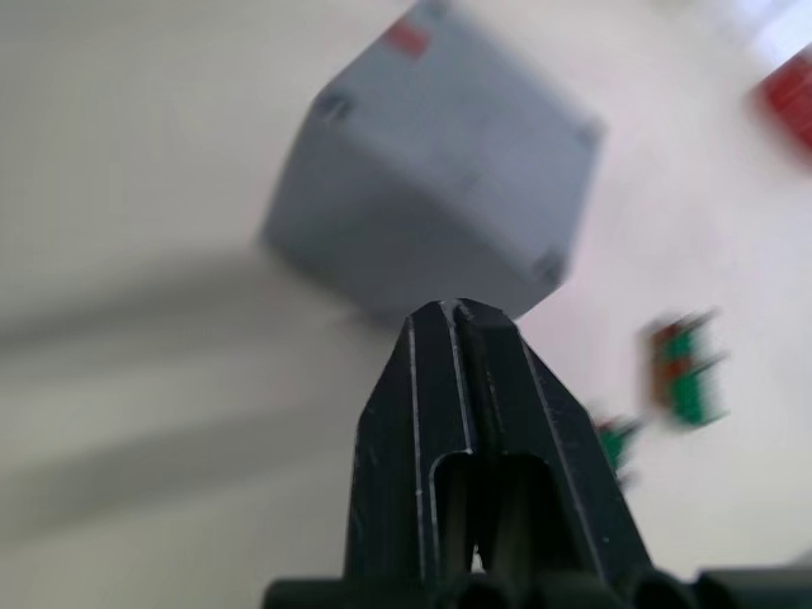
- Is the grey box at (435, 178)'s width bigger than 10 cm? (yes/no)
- No
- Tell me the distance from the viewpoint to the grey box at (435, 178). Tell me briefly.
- 11.1 cm, roughly.
